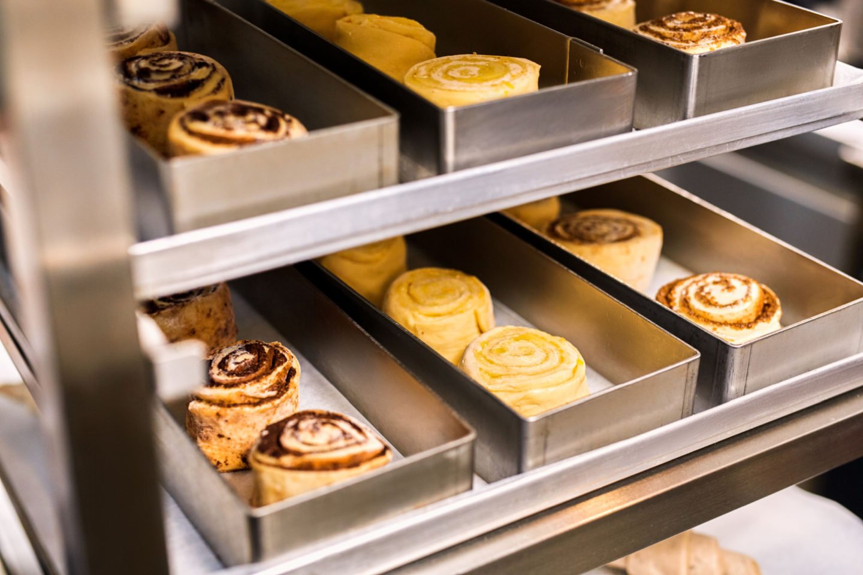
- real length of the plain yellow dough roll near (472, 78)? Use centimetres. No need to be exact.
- Around 7 centimetres, longest side.
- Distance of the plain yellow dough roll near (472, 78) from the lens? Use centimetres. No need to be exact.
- The camera is 78 centimetres from the plain yellow dough roll near (472, 78).
